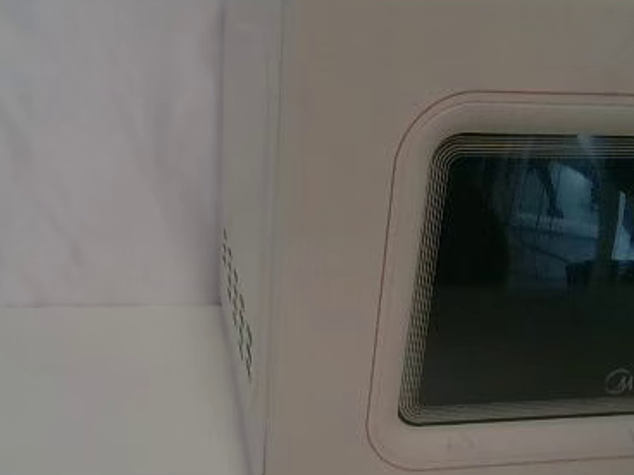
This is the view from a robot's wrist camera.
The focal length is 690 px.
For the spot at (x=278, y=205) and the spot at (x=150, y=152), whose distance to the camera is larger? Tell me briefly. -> the spot at (x=150, y=152)
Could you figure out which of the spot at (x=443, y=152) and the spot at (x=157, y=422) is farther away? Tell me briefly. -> I think the spot at (x=157, y=422).
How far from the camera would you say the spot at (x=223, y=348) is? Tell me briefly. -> About 494 millimetres.
